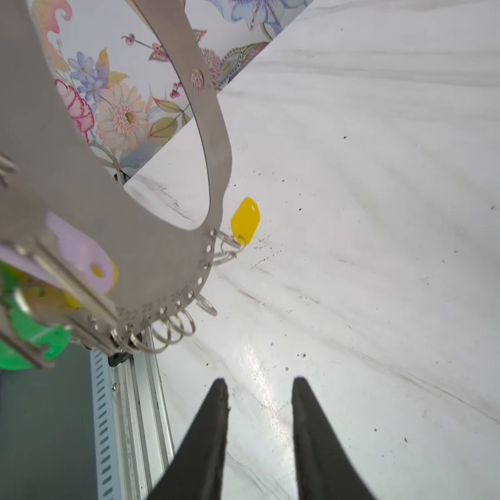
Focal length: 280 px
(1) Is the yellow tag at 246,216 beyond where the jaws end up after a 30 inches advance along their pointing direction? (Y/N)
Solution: N.
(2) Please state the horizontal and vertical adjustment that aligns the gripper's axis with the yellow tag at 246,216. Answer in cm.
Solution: left by 1.1 and down by 7.4
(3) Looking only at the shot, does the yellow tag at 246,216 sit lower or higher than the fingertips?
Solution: Higher.
